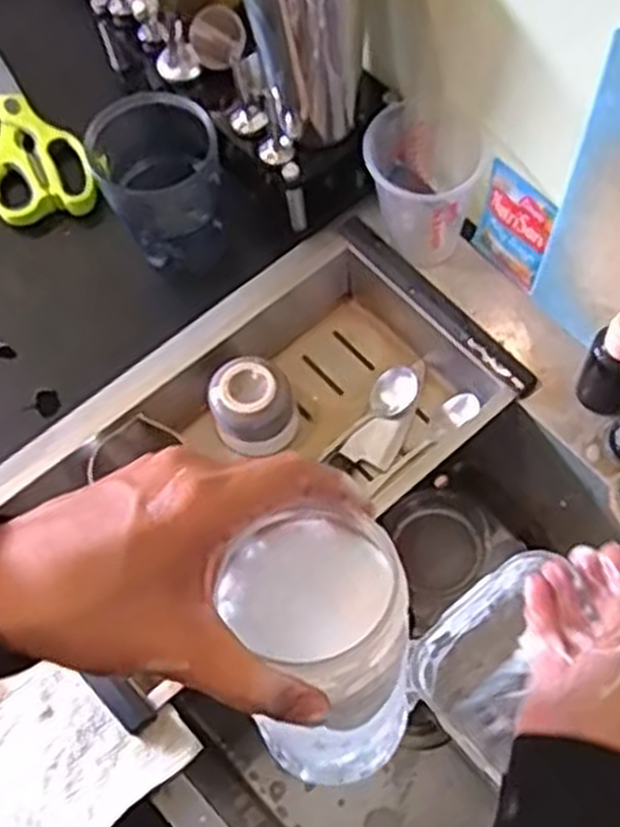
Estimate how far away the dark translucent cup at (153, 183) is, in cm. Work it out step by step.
Endpoints: (157, 91), (157, 269)
Physical size ≈ 13.2 cm
Size in the image = 269 - 91 = 178 px
Focal length ≈ 880 px
Distance from the camera = focal length * physical size / size in the image = 880 * 13.2 / 178 = 65.3 cm
